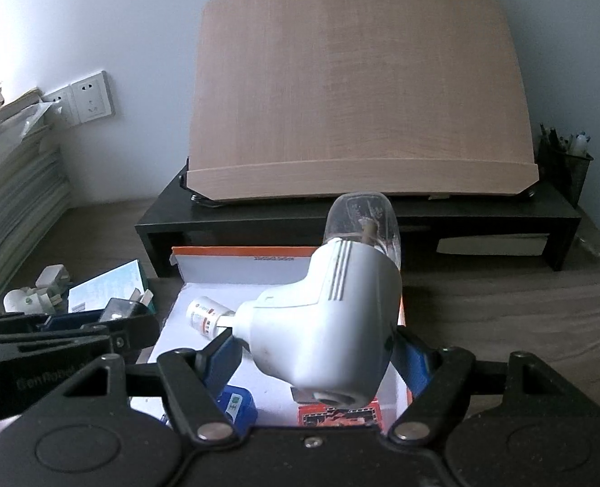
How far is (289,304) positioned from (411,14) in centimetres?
36.7

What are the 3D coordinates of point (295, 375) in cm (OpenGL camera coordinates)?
(-0.2, -4.2, -10.1)

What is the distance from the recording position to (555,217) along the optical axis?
270 millimetres

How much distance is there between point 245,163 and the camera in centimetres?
34.1

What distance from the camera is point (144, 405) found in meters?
0.219

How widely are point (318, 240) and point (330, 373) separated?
8.93 inches

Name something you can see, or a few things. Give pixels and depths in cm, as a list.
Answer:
- white cylinder-shaped adapter (204, 318): 27.5 cm

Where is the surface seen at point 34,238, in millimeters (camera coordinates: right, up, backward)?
(-483, 13, -473)

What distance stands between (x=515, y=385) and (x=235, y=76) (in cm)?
37.4

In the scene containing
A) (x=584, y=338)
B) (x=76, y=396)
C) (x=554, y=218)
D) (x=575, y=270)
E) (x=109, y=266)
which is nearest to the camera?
(x=76, y=396)

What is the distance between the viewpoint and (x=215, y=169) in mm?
331

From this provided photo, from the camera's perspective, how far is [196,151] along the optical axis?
349 mm

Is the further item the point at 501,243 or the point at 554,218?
the point at 501,243

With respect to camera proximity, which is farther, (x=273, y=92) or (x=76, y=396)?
(x=273, y=92)

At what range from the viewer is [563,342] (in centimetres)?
23.5

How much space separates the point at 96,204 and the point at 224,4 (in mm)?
444

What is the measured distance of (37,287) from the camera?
0.344m

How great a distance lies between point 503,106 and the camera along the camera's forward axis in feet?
0.978
